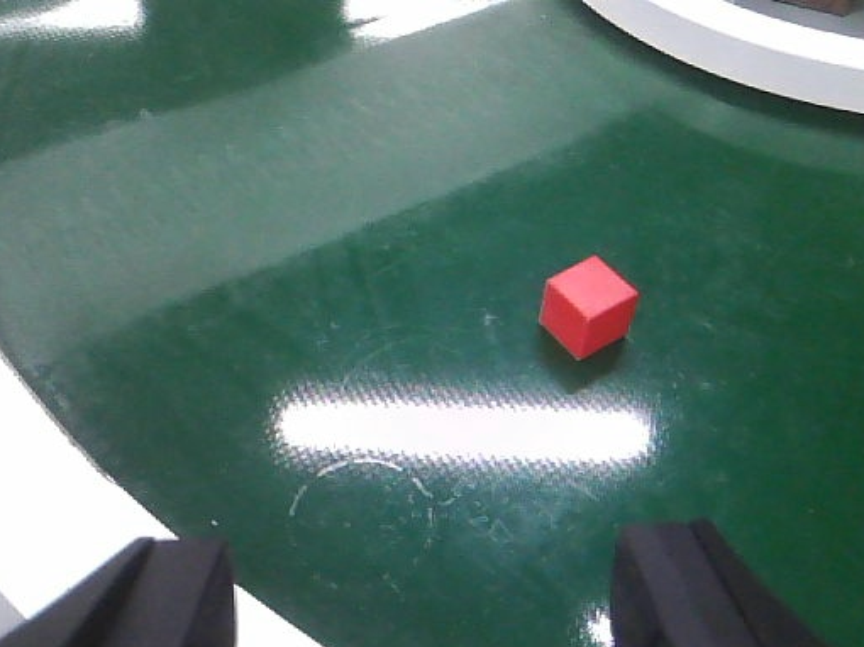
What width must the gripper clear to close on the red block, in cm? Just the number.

5.1

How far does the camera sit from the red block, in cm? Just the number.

43.3

